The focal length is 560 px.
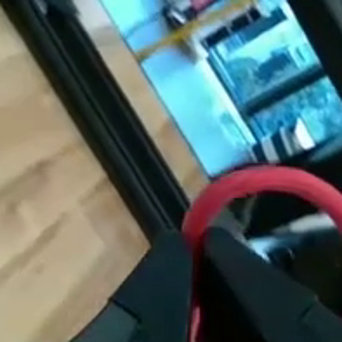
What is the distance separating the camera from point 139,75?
63.9cm

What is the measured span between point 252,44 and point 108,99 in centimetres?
275.8

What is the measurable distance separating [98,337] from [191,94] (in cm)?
286.9

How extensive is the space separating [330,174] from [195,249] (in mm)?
804

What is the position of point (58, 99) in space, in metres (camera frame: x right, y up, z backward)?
(-0.100, 0.063, -0.491)

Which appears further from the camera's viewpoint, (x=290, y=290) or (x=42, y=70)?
(x=42, y=70)

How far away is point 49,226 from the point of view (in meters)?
0.41

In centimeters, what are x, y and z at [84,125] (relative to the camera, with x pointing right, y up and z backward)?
(-7.8, 4.0, -49.6)

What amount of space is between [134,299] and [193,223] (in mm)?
31

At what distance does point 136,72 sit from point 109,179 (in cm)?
17.6

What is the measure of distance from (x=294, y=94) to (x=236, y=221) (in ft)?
8.71

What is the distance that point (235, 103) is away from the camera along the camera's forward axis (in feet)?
10.82

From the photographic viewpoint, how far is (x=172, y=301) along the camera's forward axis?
0.07m

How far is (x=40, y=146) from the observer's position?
0.44m

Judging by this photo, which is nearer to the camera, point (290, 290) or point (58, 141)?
point (290, 290)

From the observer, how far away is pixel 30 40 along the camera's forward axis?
1.584ft

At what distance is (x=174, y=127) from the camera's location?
2.159 ft

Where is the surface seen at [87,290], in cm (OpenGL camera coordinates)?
(-6.3, -8.9, -41.9)

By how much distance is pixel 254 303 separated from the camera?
72 mm

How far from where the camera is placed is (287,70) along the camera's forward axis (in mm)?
3169
